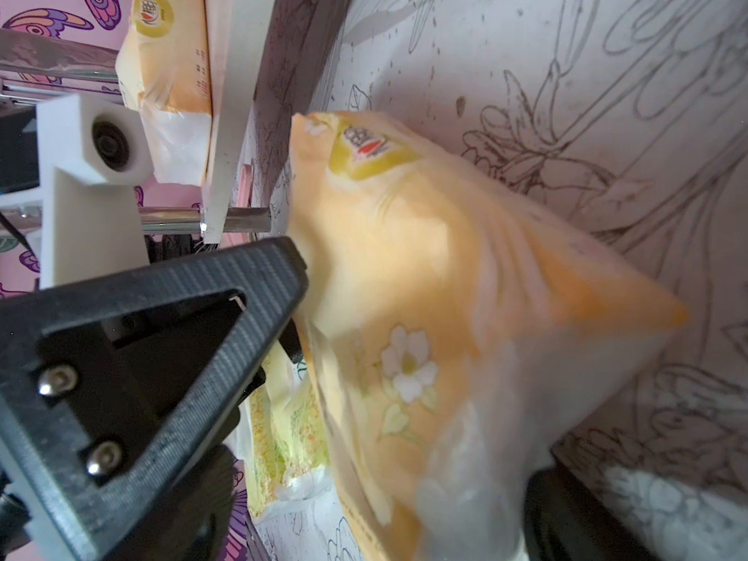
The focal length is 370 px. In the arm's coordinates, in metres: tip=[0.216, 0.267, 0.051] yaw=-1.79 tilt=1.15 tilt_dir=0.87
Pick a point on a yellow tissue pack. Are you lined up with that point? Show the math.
Yellow tissue pack: at (162, 57)
Going straight down, the gripper lands at: (505, 428)
Error right in the image ≈ -0.183 m
Error up in the image ≈ 0.161 m
Image right, in the arm's axes = (cos(yaw), sin(yaw)) = (cos(-1.79), sin(-1.79)) = (-0.217, -0.976)
Image up, in the arm's axes = (-sin(yaw), cos(yaw)) = (0.976, -0.217)
Move = error right × image right + error up × image up = -0.183 × (-0.217, -0.976) + 0.161 × (0.976, -0.217) = (0.197, 0.144) m
Goal = tip + move = (0.216, 0.267) + (0.197, 0.144) = (0.413, 0.411) m
Distance to move = √(0.197² + 0.144²) = 0.244 m
Lined up (within 0.02 m)? 0.244 ≥ 0.02, so no
